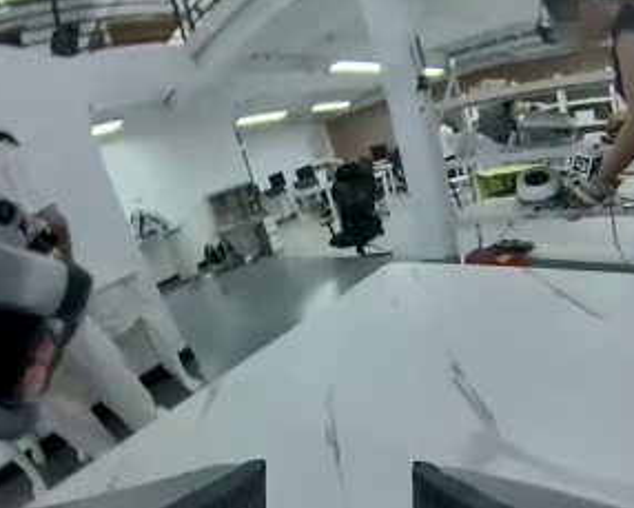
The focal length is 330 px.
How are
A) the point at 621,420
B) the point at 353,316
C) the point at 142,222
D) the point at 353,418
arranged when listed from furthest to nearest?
the point at 142,222
the point at 353,316
the point at 353,418
the point at 621,420

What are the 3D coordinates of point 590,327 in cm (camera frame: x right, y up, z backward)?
(28.0, -6.7, -27.8)

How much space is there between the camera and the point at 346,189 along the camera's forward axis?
3663 mm

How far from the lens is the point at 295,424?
27.8 cm

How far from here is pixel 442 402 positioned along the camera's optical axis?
26.0 cm

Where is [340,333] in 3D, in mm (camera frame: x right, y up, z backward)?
(29, -99, -410)

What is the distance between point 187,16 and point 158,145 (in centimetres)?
176.2

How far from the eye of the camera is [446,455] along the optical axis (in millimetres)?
206

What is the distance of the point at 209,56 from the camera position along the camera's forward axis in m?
3.419

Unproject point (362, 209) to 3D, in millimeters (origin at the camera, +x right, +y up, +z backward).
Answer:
(476, 474, -3560)

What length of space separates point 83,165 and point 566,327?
2.127 meters

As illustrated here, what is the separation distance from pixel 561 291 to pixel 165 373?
2.147 metres

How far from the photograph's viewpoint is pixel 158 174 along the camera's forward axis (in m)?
4.553

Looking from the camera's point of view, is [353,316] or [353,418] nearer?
[353,418]

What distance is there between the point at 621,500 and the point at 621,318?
0.710ft

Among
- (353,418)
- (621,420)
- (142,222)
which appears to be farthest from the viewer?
(142,222)

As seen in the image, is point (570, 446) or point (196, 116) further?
point (196, 116)

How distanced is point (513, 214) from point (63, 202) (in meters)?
2.649

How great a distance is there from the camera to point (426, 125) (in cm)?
216.3

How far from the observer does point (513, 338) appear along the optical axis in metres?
0.309

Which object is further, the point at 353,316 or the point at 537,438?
the point at 353,316

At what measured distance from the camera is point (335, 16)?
324.7 centimetres

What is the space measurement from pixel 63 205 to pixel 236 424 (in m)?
1.778
